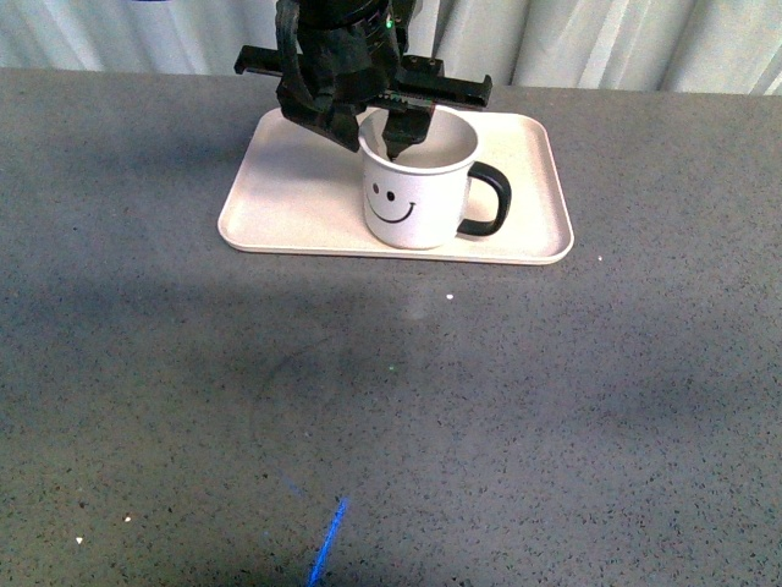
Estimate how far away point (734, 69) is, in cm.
57.8
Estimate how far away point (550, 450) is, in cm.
31.0
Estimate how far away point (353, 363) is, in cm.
34.7
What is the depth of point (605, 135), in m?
0.535
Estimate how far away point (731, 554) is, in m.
0.273
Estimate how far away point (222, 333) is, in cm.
36.5
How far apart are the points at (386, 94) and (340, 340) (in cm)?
17.6
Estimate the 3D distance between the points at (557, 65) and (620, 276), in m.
0.329
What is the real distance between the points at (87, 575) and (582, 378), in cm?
32.8
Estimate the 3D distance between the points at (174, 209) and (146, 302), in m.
0.116
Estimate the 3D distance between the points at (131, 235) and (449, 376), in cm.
31.1
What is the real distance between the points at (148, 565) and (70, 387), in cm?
13.9
